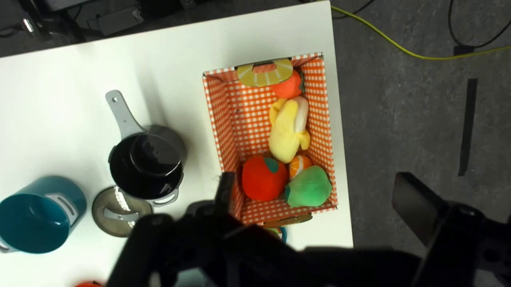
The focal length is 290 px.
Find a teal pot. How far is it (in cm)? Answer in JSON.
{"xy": [35, 221], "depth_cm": 54.0}
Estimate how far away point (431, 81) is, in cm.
135.4
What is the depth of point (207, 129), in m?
0.538
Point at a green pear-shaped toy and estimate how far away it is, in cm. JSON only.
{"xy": [308, 187], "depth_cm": 46.1}
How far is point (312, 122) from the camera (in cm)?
49.8
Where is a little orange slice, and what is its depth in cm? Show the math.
Position in the image: (299, 164)
Endpoints: (289, 170), (308, 157)
Span in the image = √((308 − 289)² + (170 − 157)²) = 23 px
Real span ≈ 4.2 cm
Depth = focal length × real span ÷ span in the image = 290 × 4.2 ÷ 23 = 53.0 cm
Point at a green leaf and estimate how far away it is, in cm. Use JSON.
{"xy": [272, 165], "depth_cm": 49.3}
